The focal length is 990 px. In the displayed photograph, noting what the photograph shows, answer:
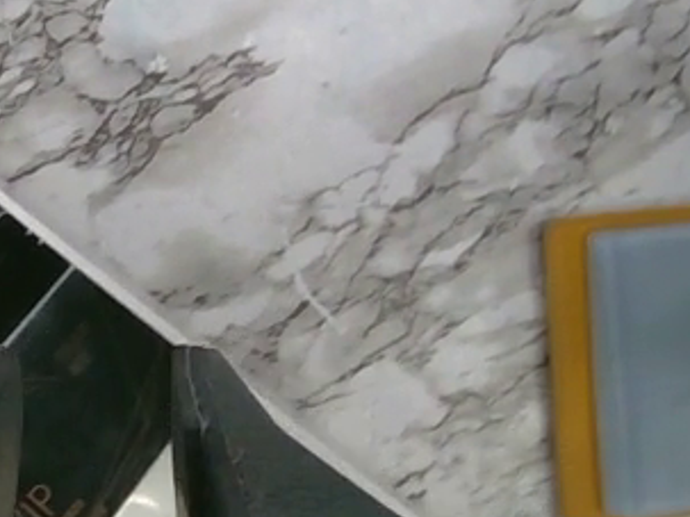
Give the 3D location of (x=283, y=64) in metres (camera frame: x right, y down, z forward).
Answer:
(-0.020, -0.061, 0.315)

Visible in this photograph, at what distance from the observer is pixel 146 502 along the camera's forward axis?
30.5cm

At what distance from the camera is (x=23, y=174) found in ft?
0.962

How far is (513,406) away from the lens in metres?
0.344

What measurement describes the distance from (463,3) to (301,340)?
0.121 m

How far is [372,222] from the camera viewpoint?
0.326 metres

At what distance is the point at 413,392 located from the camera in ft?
1.096

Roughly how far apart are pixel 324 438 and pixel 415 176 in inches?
3.54

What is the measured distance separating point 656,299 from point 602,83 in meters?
0.073

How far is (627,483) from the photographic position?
1.133 ft

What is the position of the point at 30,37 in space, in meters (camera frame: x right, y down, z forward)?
(-0.097, -0.068, 0.292)

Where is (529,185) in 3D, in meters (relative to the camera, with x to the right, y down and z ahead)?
(0.058, -0.024, 0.341)

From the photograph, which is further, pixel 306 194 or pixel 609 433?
pixel 609 433

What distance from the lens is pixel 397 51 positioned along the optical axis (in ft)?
1.067

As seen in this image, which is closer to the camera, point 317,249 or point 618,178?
point 317,249

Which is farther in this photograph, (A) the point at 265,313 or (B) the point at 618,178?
(B) the point at 618,178

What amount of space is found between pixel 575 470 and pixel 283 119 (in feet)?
0.490

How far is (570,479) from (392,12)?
0.535 ft

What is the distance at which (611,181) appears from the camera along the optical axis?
0.349 m

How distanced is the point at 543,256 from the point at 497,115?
0.160 feet

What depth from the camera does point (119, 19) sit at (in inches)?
11.78
